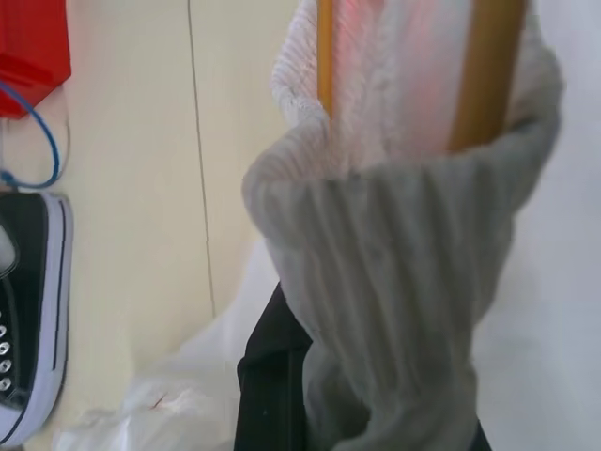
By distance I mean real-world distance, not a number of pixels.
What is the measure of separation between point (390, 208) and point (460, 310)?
0.089 ft

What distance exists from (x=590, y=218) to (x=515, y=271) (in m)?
0.04

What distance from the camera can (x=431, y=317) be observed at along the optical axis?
0.08 meters

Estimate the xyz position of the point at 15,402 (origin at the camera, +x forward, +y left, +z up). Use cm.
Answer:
(36.3, 28.3, -17.5)

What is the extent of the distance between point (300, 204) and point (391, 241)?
0.02 meters

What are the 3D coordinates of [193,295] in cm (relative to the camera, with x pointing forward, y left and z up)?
(27.7, 8.0, -5.2)

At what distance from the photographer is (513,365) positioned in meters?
0.16

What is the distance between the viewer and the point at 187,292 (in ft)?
0.92

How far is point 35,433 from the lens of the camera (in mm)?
390

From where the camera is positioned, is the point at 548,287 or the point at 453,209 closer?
the point at 453,209

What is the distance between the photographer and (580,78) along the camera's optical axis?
0.15m

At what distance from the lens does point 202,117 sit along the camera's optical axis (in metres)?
0.28

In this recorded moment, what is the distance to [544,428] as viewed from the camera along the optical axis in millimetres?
155

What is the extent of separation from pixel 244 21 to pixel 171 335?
0.794 feet

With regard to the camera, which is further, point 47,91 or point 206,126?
point 47,91

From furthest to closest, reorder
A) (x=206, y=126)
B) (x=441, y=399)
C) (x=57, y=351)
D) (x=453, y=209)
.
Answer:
(x=57, y=351) > (x=206, y=126) > (x=453, y=209) > (x=441, y=399)

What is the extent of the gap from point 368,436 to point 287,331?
0.078ft

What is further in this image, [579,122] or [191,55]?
[191,55]

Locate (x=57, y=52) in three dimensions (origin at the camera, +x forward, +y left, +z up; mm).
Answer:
(398, 264, 191)

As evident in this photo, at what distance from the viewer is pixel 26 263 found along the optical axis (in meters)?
0.37

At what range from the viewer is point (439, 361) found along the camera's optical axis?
73 millimetres

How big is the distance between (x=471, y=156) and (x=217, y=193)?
20.0cm

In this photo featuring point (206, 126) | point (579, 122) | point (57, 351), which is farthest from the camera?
point (57, 351)
